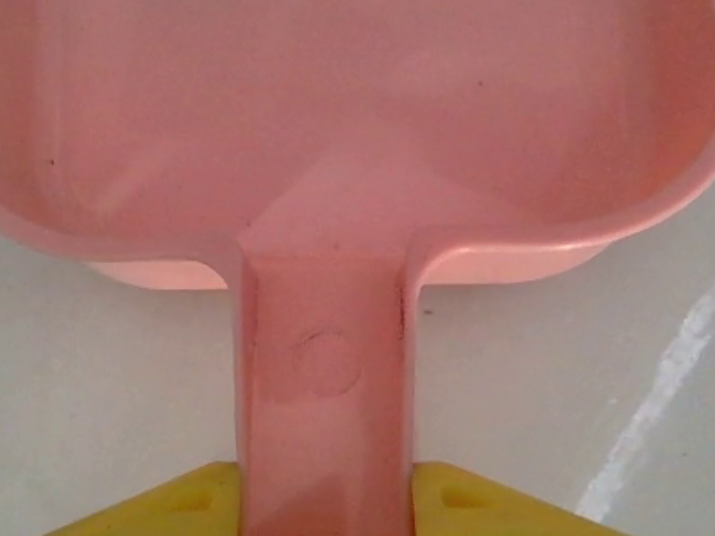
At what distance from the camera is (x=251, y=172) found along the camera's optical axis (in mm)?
144

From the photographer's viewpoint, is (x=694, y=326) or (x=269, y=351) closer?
(x=269, y=351)

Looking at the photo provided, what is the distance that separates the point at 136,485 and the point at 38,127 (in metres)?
0.076

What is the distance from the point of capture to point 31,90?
0.142 meters

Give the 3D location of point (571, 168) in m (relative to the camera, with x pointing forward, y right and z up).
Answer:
(0.145, 0.043, 0.020)

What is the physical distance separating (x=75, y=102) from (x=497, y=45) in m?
0.091

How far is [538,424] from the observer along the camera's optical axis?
0.469ft

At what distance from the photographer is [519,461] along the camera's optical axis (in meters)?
0.141

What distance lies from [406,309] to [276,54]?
0.080m

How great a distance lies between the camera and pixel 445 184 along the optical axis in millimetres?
143

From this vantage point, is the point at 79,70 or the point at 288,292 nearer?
the point at 288,292

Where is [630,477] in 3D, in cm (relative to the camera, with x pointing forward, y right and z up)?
(14.2, 5.3, -4.1)

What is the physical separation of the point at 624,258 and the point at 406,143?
2.05 inches

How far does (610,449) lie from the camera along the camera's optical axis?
0.143 meters

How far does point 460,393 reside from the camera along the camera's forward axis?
14.3cm

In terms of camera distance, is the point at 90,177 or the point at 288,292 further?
the point at 90,177

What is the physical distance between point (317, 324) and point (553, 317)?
2.83 inches

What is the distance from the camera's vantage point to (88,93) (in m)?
0.147

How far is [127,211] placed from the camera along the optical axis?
14.1 cm

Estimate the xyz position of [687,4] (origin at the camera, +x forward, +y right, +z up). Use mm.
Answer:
(132, 62, 49)

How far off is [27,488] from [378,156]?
0.096 meters
